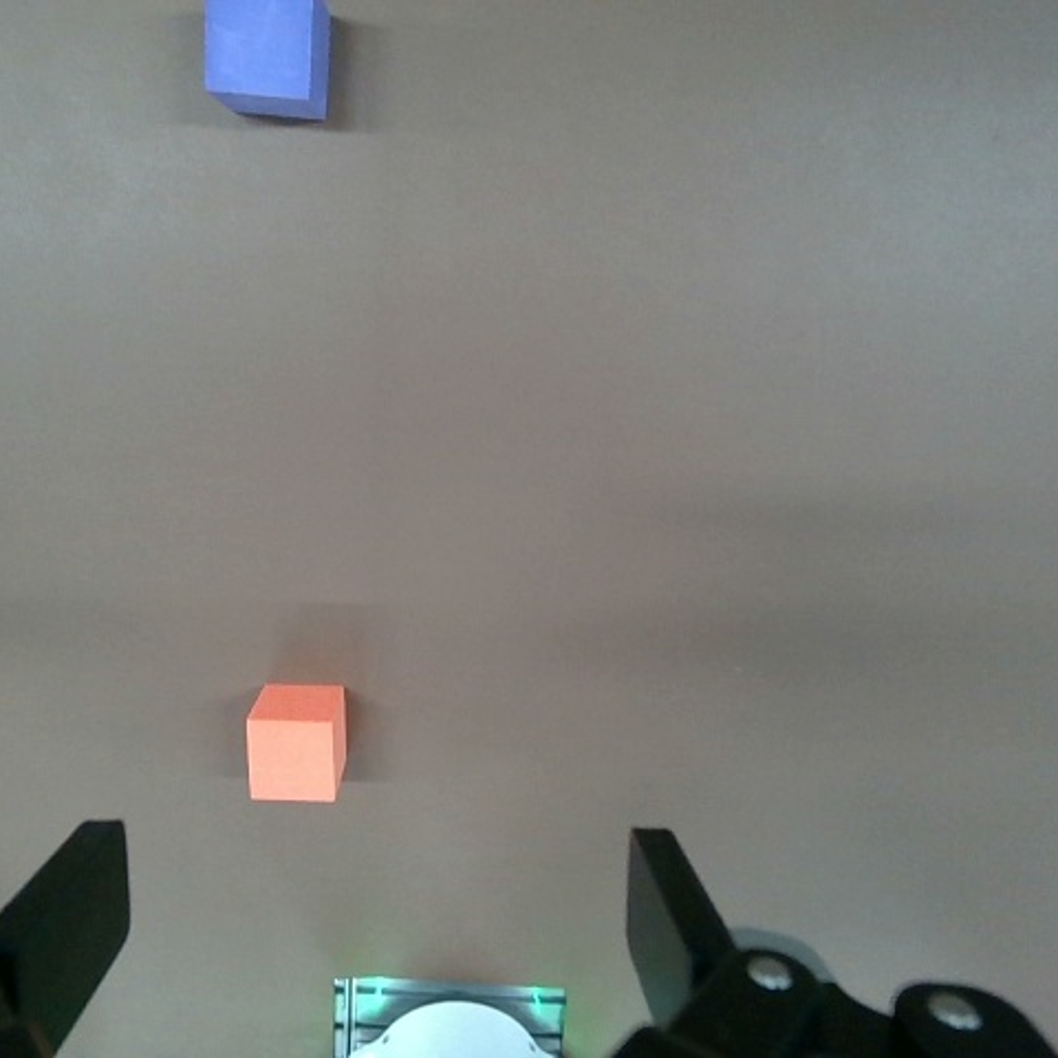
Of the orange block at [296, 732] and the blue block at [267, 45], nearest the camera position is the blue block.
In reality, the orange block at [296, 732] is 2.6 inches wide.
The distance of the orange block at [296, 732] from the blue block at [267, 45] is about 16.7 inches.
